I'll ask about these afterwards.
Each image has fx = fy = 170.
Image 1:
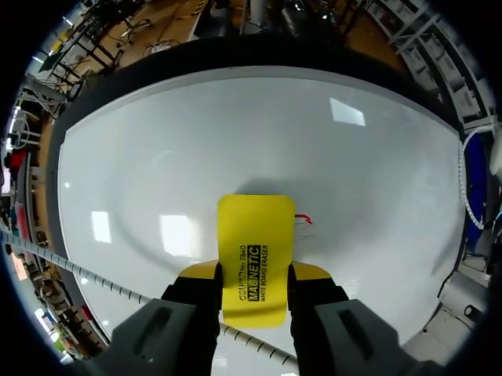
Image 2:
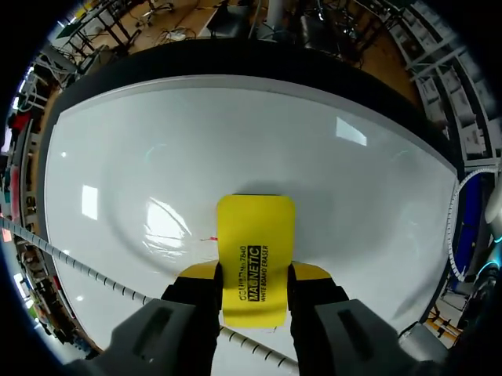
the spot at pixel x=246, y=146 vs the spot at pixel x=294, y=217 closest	The spot at pixel x=294, y=217.
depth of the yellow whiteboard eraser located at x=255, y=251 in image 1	0.094 m.
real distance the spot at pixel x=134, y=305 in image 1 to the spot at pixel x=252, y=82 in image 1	0.295 m.
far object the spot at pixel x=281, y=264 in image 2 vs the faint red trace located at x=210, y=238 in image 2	The faint red trace located at x=210, y=238 in image 2.
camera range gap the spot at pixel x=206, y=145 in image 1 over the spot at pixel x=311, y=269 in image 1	0.043 m.
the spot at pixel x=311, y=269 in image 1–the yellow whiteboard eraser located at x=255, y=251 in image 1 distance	0.036 m.
